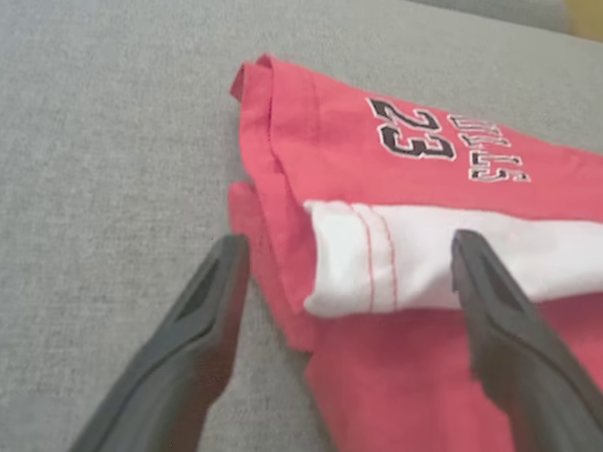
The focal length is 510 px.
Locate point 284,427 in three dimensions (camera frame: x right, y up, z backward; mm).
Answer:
(-4, -51, -134)

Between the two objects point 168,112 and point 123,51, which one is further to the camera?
point 123,51

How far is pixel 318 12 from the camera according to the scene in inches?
11.62

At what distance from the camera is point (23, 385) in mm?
128

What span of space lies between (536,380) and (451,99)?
204mm

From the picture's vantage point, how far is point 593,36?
0.606 meters

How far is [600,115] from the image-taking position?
275 millimetres

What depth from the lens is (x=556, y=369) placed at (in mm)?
70

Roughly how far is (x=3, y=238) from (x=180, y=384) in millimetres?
102

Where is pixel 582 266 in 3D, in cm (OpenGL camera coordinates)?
(7.2, -1.1, -12.5)

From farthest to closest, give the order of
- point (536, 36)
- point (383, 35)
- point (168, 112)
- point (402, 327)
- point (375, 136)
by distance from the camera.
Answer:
point (536, 36) > point (383, 35) > point (168, 112) > point (375, 136) > point (402, 327)

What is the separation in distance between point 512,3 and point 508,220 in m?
0.520

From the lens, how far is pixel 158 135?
7.48 inches

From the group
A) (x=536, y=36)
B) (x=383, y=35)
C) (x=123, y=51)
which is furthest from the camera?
(x=536, y=36)

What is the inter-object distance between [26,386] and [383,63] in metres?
0.211

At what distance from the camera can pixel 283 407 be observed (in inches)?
5.37

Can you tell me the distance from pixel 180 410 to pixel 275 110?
116mm

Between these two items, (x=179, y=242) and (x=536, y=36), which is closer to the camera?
(x=179, y=242)

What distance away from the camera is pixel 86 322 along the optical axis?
0.460 feet

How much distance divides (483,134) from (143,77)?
0.141 meters

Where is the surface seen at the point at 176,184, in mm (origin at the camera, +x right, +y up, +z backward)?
(-42, 14, -176)

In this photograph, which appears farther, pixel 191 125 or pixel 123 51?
pixel 123 51

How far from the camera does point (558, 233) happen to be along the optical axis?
0.425 ft
